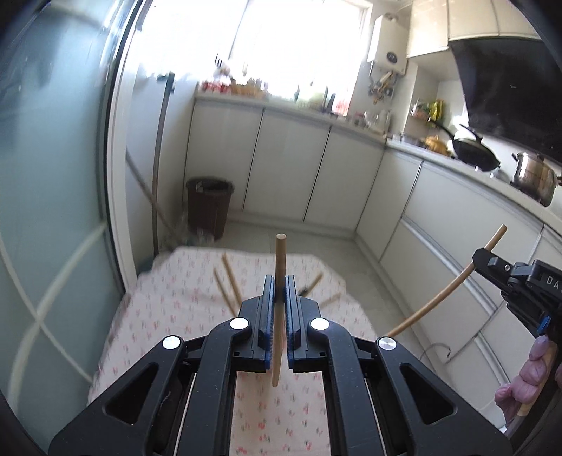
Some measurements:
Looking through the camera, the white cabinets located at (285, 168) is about 1249 mm away.
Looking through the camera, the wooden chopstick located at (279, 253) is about 129 mm away.
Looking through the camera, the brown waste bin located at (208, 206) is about 1018 mm away.
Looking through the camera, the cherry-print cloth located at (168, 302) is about 434 mm away.
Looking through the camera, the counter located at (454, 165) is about 668 mm away.
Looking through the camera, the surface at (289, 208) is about 1384 mm away.
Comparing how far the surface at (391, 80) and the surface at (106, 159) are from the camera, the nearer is the surface at (106, 159).
